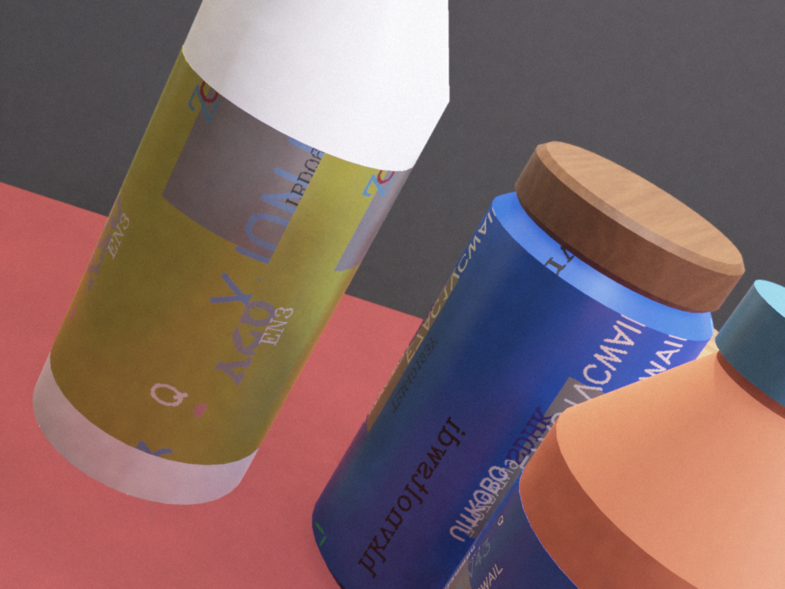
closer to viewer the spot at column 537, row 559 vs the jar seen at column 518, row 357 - The spot at column 537, row 559.
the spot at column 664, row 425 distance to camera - 0.198 m.
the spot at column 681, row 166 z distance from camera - 0.850 m.
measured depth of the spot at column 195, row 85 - 0.261 m.
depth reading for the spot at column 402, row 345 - 0.467 m.
